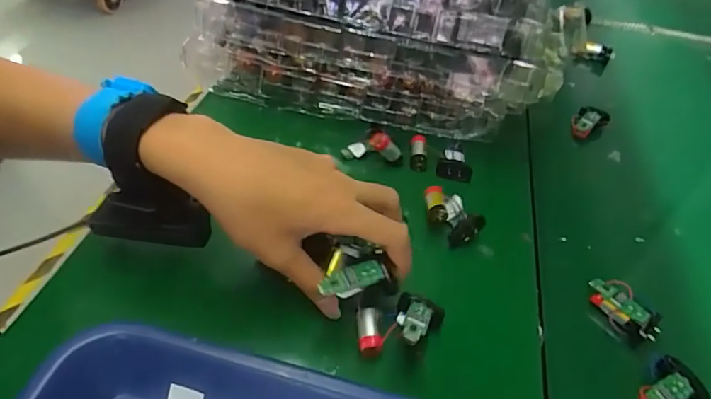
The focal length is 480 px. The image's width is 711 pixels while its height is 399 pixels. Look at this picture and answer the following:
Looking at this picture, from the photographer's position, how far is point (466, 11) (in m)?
0.403

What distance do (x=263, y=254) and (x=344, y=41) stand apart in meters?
0.238

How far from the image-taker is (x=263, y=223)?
28.5 cm

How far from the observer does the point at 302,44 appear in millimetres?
446

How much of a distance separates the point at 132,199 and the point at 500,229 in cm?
40.3

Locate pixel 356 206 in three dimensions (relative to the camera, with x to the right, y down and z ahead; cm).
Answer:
(0.1, 0.5, 30.1)

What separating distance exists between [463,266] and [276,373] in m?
0.346

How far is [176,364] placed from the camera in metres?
0.276

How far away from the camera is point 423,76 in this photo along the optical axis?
0.449 m

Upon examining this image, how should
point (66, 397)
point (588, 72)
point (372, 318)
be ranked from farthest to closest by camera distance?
point (588, 72) → point (372, 318) → point (66, 397)

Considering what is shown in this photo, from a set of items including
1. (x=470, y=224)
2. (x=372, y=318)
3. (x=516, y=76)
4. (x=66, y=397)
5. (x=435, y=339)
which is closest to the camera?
(x=66, y=397)

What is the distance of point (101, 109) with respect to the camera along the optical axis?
0.286 meters

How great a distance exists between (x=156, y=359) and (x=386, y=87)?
30.9 centimetres

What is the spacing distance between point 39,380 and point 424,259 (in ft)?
1.363

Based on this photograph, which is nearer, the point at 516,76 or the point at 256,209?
the point at 256,209

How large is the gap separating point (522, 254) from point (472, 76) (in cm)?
22.3

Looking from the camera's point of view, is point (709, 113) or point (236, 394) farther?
point (709, 113)

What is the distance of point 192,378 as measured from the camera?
276 millimetres

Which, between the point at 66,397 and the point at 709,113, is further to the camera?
the point at 709,113

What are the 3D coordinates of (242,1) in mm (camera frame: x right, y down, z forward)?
(-99, -174, 423)

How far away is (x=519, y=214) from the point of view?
21.95 inches

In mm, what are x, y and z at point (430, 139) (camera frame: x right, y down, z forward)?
(74, -58, 471)

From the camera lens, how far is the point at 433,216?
1.303 feet
